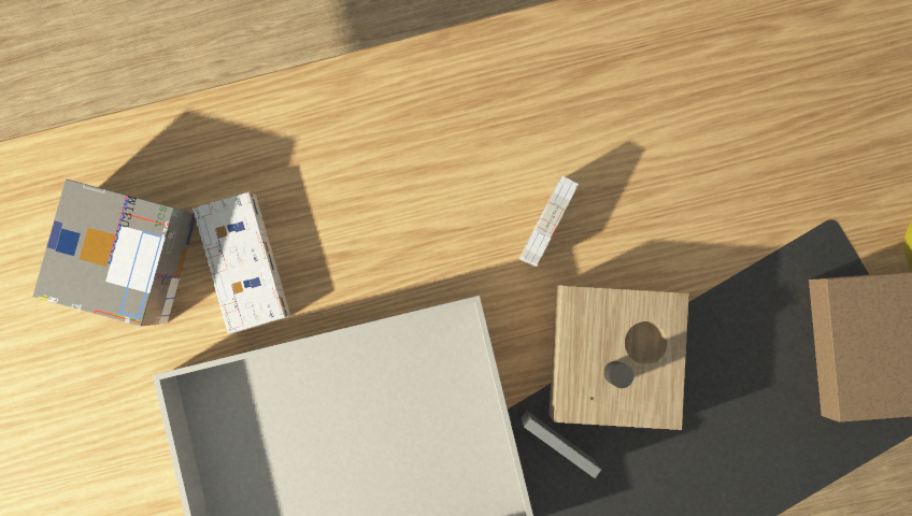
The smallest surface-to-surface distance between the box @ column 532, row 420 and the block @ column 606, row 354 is 1.1 centimeters.
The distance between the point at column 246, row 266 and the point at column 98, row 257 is 15.5 centimeters.
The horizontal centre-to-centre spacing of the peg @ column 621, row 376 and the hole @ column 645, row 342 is 4.6 centimeters.
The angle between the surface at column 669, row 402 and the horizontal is 0 degrees.
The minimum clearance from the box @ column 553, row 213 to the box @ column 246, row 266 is 26.8 centimeters.
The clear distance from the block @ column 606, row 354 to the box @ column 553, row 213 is 3.3 centimeters.
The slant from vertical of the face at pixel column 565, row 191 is 90 degrees.
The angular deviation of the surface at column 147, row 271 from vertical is 90 degrees.
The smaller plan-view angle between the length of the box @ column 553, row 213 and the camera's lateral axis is 63 degrees.
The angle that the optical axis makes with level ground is 88 degrees.
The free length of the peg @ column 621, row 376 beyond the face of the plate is 4.4 centimeters.
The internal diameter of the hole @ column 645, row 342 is 4.6 centimeters.
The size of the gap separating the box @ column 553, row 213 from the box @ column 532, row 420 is 16.3 centimeters.
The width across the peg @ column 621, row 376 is 2.5 centimeters.
